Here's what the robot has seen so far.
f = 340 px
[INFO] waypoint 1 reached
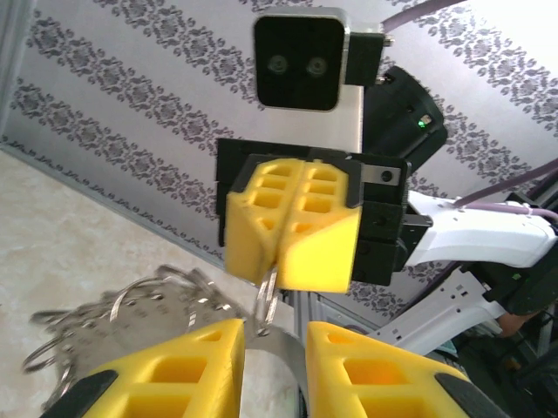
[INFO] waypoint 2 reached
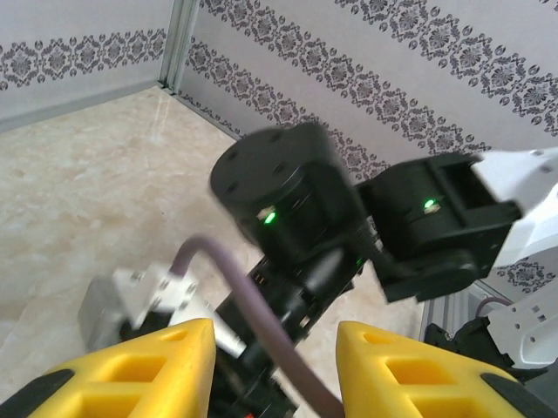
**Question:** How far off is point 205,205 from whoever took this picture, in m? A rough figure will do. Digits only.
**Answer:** 0.57

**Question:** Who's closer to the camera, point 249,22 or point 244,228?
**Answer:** point 244,228

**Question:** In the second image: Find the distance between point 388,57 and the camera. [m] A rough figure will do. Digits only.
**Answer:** 0.62

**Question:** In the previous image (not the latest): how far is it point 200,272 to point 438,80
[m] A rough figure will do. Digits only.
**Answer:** 0.57

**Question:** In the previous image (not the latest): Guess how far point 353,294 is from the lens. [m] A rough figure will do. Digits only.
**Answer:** 0.85

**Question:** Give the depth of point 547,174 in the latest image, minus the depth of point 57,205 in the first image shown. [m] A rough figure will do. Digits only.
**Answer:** -0.39

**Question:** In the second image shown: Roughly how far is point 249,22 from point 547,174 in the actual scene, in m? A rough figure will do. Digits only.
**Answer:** 0.65

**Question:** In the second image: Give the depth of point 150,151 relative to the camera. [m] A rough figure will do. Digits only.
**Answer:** 0.61

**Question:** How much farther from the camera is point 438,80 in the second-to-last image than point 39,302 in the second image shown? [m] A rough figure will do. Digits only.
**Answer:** 0.25

